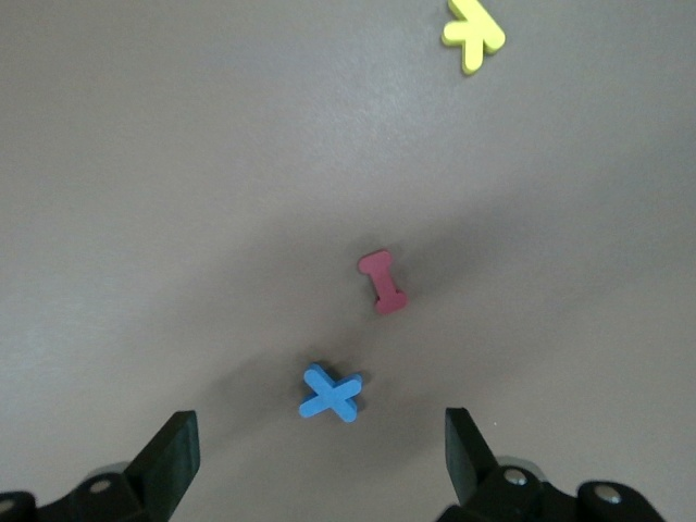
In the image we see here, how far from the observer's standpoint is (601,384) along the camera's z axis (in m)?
0.23

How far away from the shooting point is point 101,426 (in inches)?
9.72

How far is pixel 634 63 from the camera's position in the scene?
0.658 ft

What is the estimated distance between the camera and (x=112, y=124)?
0.21 meters

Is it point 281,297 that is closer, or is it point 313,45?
point 313,45

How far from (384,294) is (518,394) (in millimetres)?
96

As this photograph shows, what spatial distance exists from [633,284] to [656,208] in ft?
0.13

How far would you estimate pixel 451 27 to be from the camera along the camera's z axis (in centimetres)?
19.3

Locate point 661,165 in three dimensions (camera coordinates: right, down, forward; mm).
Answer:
(156, -49, 209)

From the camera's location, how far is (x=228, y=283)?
22.8 cm

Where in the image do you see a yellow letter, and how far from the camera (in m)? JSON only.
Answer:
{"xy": [474, 30], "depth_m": 0.192}

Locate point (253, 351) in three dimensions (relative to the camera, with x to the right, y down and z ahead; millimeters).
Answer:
(-54, 50, 235)

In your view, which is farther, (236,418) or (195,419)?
(236,418)

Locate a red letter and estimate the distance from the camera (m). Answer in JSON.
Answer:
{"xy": [382, 282], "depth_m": 0.218}

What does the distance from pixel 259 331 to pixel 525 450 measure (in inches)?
6.59

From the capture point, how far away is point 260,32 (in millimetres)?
204

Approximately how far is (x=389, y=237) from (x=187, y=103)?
12.3 centimetres

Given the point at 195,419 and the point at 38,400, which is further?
the point at 38,400

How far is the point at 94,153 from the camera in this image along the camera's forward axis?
0.22 metres
